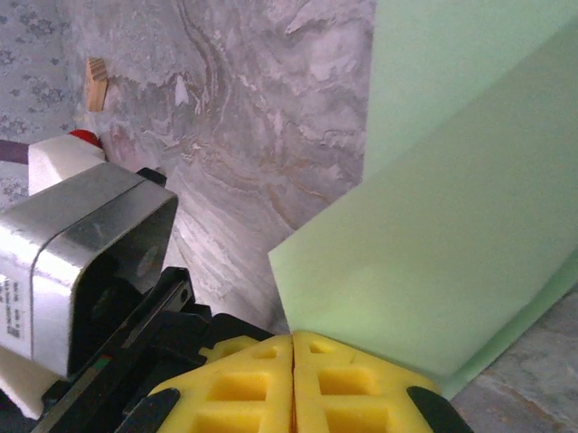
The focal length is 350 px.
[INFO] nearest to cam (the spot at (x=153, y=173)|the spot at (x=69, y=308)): The spot at (x=69, y=308).
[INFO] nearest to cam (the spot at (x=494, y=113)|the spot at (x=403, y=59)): The spot at (x=494, y=113).
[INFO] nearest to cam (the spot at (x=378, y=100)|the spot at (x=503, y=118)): The spot at (x=503, y=118).
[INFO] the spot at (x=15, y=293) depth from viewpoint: 7.3 centimetres.
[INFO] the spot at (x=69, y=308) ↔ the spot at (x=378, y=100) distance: 9.2 centimetres.
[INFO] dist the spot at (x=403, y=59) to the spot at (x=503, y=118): 3.3 centimetres.
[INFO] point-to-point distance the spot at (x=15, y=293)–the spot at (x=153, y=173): 5.2 centimetres.
